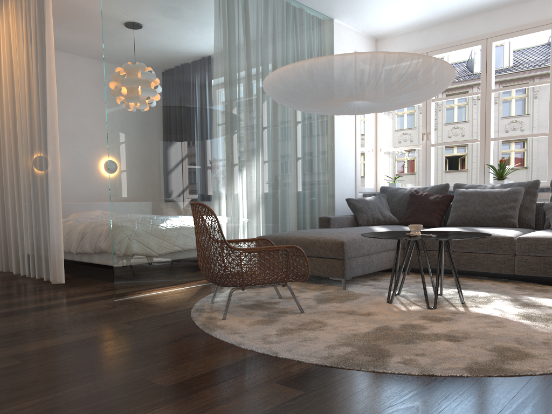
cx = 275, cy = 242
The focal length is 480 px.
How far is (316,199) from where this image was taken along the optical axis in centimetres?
534

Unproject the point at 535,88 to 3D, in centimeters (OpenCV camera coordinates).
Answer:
(2901, -1733, 5339)

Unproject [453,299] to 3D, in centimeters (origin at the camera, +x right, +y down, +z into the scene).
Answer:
(123, 39, 332)

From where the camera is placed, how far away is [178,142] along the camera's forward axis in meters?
3.90

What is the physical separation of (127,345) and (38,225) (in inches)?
100

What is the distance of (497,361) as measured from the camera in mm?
2034

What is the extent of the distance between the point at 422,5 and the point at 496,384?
4.57 m

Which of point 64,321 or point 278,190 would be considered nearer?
point 64,321

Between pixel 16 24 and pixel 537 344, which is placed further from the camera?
pixel 16 24

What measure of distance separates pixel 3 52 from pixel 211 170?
2396mm

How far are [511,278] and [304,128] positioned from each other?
2.53m

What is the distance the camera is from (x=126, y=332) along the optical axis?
2.64m

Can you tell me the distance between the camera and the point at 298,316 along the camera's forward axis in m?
2.90

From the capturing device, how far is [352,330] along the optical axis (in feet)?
8.44

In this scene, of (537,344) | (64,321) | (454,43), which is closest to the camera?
(537,344)

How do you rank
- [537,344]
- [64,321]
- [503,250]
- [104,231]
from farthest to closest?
[104,231] > [503,250] > [64,321] > [537,344]

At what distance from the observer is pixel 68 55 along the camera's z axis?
6.49 m

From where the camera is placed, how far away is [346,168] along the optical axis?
576 cm

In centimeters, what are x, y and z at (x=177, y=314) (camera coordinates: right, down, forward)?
(-63, 46, 305)

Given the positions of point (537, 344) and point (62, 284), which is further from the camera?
point (62, 284)

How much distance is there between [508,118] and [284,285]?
2409 inches

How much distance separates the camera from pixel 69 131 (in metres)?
6.54

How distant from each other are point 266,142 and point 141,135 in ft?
4.61
